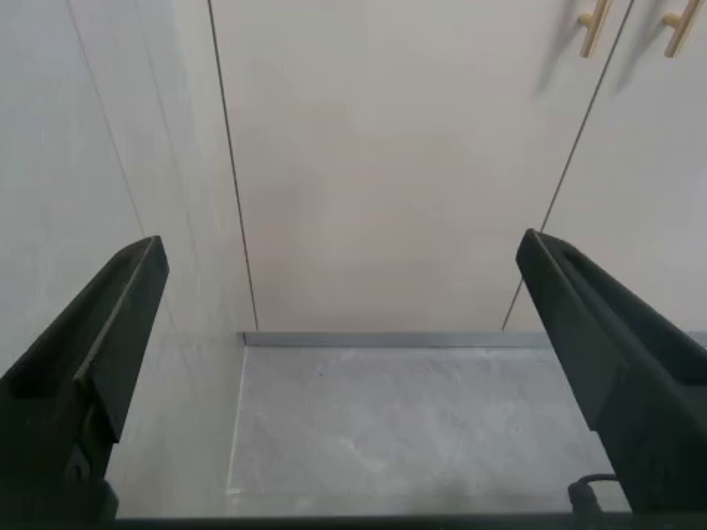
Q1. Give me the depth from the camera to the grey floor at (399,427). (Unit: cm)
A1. Around 81.0 cm

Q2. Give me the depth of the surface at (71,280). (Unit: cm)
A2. Around 24.5 cm

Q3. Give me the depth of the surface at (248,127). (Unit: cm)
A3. Around 53.4 cm

